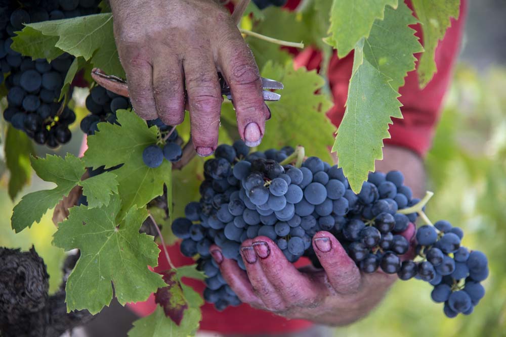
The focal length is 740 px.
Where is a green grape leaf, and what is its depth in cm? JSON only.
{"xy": [108, 256], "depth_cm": 56.1}
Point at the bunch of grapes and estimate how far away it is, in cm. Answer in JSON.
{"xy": [319, 209], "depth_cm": 57.9}
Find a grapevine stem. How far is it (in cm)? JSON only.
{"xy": [271, 39], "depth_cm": 60.3}
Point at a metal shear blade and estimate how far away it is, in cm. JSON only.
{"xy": [264, 86], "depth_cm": 53.3}
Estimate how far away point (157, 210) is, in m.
0.614
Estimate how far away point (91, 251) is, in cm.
56.0
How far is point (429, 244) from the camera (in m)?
0.606
